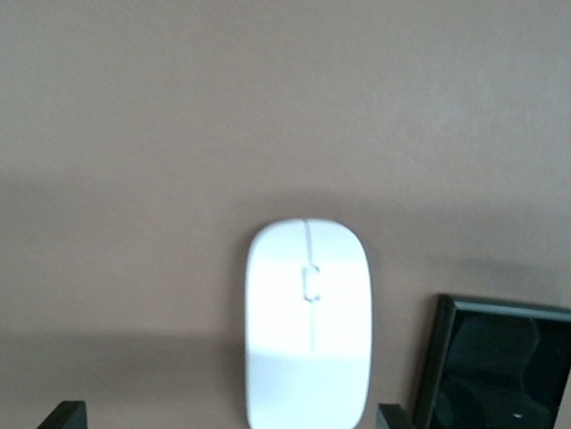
Q: which one closer to camera, pixel [569, 295] or the mouse near [308, 329]?
A: The mouse near [308, 329].
Q: Camera-to-phone near [498, 377] range (inches)?
A: Approximately 9.6 inches.
Q: Along the viewing direction, how far away is pixel [211, 418] (inches)?
A: Approximately 9.4 inches.
Q: What's the range from the camera to pixel [156, 218] (inches)?
A: Approximately 8.8 inches.
Q: Camera distance of pixel [218, 392] (inches)?
A: Approximately 9.3 inches.
Q: What's the depth of pixel [222, 340] in this frame (inches)?
A: Approximately 9.2 inches.
Q: Distance of pixel [102, 193] from the lens (inches)?
A: Approximately 8.6 inches.
Q: Say the depth of pixel [5, 95]. Report lengths in inches.
A: Approximately 8.2 inches.
